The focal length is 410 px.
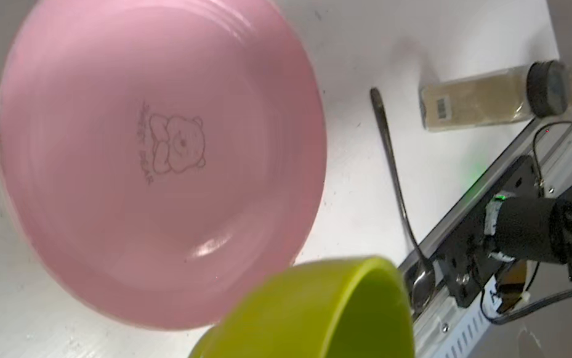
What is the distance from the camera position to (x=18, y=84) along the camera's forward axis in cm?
17.7

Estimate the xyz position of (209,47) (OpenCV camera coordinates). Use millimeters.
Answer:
(-51, -79, 264)

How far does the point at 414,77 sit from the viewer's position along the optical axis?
430mm

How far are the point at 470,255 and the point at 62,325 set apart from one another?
0.40 meters

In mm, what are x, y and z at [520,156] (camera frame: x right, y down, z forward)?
(270, -24, 543)

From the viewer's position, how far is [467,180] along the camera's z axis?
484 millimetres

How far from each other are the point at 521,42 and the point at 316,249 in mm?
389

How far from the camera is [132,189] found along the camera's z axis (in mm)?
230

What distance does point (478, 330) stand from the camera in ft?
1.60

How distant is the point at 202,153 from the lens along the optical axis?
26.0 centimetres

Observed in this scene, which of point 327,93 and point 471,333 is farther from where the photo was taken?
point 471,333

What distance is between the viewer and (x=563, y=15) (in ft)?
2.17

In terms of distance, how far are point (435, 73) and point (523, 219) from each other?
0.17 m

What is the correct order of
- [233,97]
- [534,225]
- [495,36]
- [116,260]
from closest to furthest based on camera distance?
1. [116,260]
2. [233,97]
3. [534,225]
4. [495,36]

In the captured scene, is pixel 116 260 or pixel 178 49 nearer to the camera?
pixel 116 260

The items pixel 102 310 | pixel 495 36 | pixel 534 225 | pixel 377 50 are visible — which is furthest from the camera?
pixel 495 36

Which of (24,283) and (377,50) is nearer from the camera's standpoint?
(24,283)

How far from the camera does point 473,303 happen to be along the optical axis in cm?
48.2

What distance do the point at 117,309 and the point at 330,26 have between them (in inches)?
10.62

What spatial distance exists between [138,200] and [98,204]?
0.02m

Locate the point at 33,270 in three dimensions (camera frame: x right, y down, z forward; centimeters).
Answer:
(-14.5, 4.9, 21.8)

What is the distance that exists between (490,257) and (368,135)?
213mm

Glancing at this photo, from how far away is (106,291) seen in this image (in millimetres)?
209
